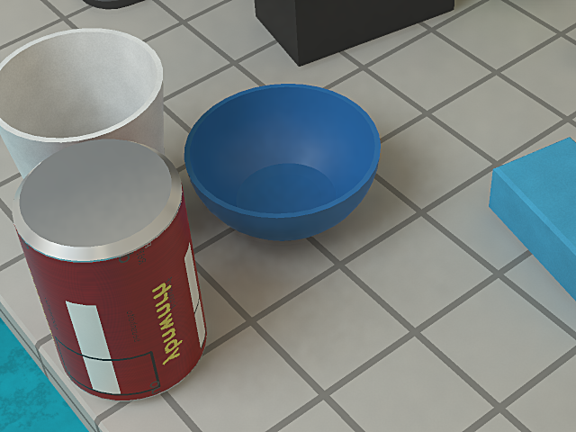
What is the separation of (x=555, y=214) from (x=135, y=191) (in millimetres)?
218

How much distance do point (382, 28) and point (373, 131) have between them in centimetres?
14.4

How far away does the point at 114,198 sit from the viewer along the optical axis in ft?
1.547

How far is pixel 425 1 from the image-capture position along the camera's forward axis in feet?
2.342

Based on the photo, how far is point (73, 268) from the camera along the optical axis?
0.457 m

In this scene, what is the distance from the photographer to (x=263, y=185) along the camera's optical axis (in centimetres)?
62.3

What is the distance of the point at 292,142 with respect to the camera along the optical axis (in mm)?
634

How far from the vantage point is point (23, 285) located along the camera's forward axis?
0.586 metres

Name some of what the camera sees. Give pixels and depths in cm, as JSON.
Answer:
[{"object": "can", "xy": [113, 266], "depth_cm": 45.8}]

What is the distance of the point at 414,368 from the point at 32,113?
9.30 inches

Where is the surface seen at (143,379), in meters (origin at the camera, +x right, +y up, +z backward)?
(-0.068, -0.077, -0.516)

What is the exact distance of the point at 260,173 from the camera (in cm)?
63.0

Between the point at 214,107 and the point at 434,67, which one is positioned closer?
the point at 214,107

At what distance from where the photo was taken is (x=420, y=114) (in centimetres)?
66.4

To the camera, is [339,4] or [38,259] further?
[339,4]

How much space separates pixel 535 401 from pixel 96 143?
237 mm

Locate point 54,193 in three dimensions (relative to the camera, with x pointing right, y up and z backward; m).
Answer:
(-0.101, 0.010, -0.476)

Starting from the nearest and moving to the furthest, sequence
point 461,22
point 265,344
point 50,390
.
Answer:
point 265,344 → point 461,22 → point 50,390
